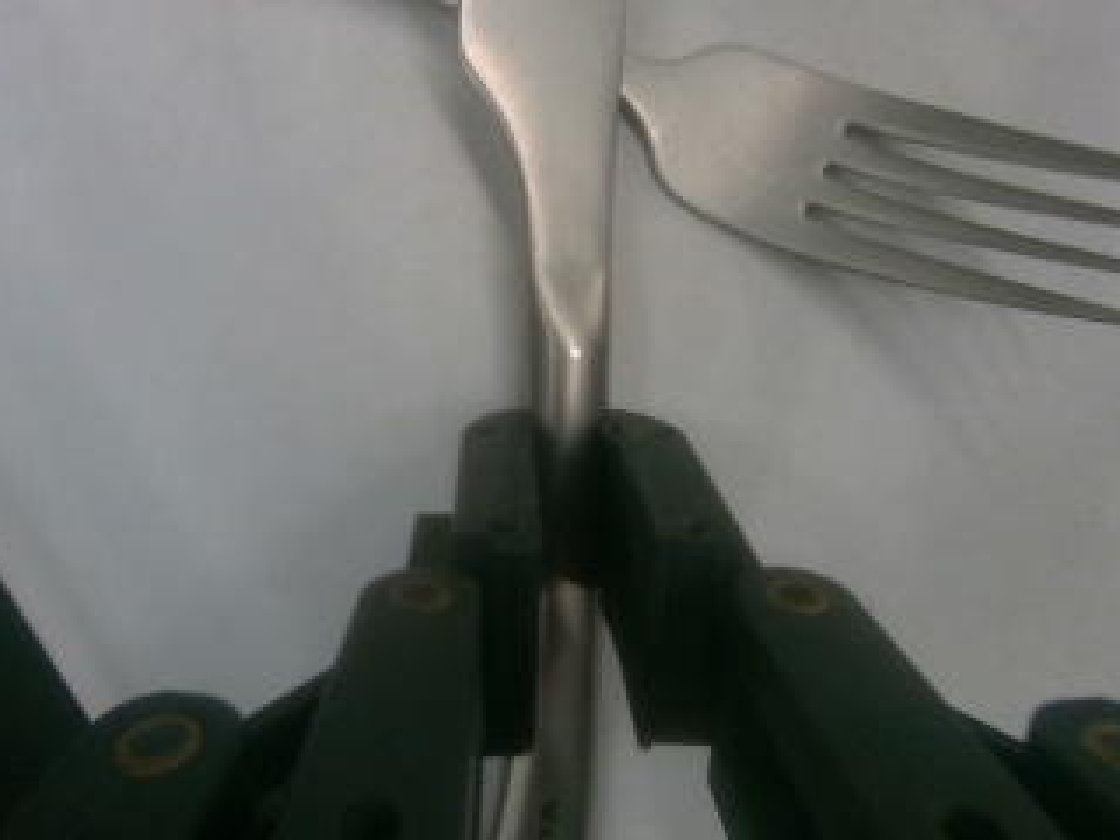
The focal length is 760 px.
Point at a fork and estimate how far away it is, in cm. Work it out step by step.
Location: (775, 141)
Endpoints: (881, 279), (928, 107)
Size in pixels = sqrt((928 - 881)^2 + (279 - 107)^2) = 178 px
Physical size: about 2.4 cm
Depth = focal length * physical size / size in pixels = 760 * 2.4 / 178 = 10.2 cm
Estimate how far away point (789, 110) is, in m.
0.10
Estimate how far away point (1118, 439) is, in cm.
11.1
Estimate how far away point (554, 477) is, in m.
0.09
